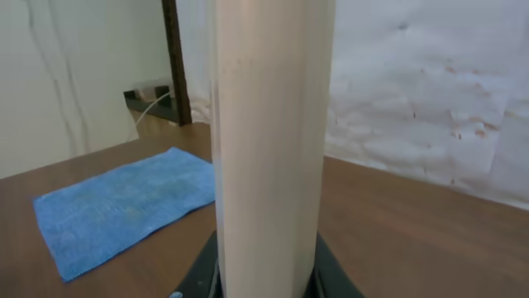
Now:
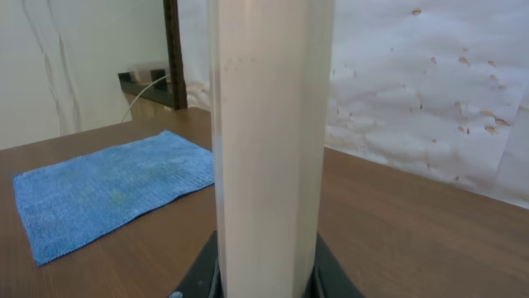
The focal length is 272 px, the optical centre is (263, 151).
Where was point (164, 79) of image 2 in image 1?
[168, 95]
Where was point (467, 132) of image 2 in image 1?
[459, 137]
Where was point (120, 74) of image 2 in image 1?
[125, 93]
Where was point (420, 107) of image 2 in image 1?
[413, 115]
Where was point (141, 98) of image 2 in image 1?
[147, 114]
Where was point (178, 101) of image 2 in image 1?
[182, 117]
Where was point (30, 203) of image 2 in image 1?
[51, 224]
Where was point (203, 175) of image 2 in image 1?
[211, 189]
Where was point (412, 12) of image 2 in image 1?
[399, 28]
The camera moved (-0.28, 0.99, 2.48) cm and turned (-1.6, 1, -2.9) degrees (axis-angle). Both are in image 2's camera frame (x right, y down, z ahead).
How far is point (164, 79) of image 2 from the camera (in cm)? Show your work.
In image 1: (168, 95)
Lens distortion: small
Without the rotation = (168, 95) rotated by (1.6, -1, 2.9) degrees = (165, 82)
Disparity in y = 82 - 79 = 3 px, too small to triangulate
Estimated depth ≈ 119.5 cm
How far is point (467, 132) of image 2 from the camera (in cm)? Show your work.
In image 1: (459, 137)
Lens distortion: small
Without the rotation = (459, 137) rotated by (1.6, -1, 2.9) degrees = (453, 139)
Disparity in x = 453 - 467 = -14 px
Pixels from centre = 453 - 263 = 190 px
Depth = (focal length * move right - pixels from centre * move ahead) / disparity = (272 * (-0.28) - 190 * 2.48) / (-14) = (-76.16 - 471.2) / (-14) = -547.36 / (-14) = 39.1 cm
